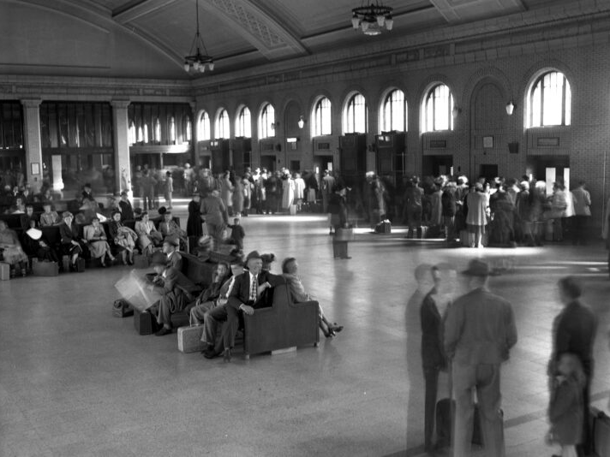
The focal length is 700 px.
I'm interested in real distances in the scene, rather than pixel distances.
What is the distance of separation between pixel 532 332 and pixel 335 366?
2.57 m

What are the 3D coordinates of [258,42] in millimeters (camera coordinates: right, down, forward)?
(-1893, -7562, 28384)

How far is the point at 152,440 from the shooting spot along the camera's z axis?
570 centimetres

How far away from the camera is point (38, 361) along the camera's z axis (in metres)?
8.01

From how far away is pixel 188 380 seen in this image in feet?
23.9

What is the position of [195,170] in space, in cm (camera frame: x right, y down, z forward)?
(-528, -279, 3385)

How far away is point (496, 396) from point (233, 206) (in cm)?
2027

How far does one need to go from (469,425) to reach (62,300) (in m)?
8.58

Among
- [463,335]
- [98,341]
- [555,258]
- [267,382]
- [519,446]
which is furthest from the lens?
[555,258]

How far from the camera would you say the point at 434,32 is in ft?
68.3

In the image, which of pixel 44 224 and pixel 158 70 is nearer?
pixel 44 224

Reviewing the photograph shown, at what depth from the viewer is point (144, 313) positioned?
912cm

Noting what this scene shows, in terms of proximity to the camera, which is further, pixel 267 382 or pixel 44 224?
pixel 44 224

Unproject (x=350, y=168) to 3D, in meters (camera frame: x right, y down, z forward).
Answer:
(1.63, -2.15, 24.86)

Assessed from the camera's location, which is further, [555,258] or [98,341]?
[555,258]

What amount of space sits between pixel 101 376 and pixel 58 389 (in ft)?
1.64

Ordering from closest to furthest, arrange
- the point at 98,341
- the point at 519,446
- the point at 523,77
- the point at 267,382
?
the point at 519,446 < the point at 267,382 < the point at 98,341 < the point at 523,77

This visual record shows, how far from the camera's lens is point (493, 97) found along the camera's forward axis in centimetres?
1948

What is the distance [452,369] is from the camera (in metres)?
4.24

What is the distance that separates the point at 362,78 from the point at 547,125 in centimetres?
796

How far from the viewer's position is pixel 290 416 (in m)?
6.12

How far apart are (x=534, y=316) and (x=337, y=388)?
11.7 ft

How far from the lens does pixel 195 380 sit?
7.29m
